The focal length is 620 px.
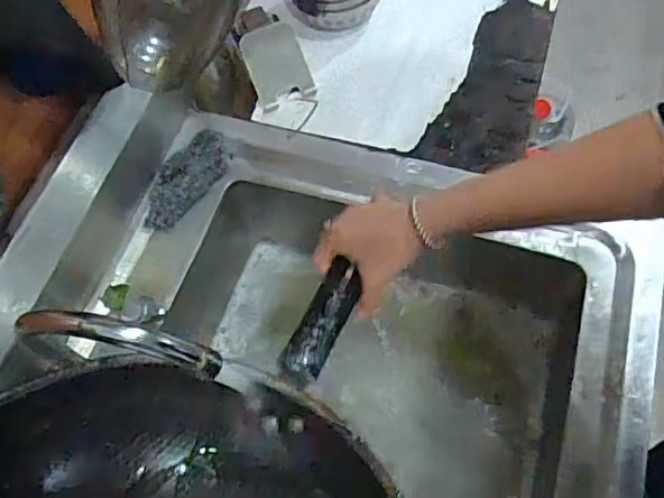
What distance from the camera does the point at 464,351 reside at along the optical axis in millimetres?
770

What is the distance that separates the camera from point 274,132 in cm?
71.3

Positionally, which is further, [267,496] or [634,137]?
[267,496]

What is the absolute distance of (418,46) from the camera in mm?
747

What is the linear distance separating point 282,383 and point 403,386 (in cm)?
30.7

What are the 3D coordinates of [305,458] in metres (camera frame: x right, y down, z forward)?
(-0.020, 0.163, 0.506)

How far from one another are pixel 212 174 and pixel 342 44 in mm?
229

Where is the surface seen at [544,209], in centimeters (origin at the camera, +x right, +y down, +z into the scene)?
(15.9, -3.1, 46.0)

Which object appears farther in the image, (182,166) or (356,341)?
(356,341)

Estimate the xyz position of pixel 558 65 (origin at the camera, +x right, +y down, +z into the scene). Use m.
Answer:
(0.613, -0.499, 1.645)

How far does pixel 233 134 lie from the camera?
714 mm

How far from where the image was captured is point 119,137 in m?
0.665

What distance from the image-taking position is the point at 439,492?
715 mm

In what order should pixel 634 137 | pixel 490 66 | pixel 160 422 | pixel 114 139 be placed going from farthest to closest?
1. pixel 490 66
2. pixel 114 139
3. pixel 160 422
4. pixel 634 137

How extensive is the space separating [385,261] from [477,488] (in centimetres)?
35.4

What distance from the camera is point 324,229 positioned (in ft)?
1.847

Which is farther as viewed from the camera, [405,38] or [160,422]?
[405,38]

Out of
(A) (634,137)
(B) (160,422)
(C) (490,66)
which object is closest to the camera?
(A) (634,137)

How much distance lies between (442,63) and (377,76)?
83 mm

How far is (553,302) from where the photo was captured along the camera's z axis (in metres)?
0.764

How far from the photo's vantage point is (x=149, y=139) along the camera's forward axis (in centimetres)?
75.6

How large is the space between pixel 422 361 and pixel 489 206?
0.345m

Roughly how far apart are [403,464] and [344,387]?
0.353 feet
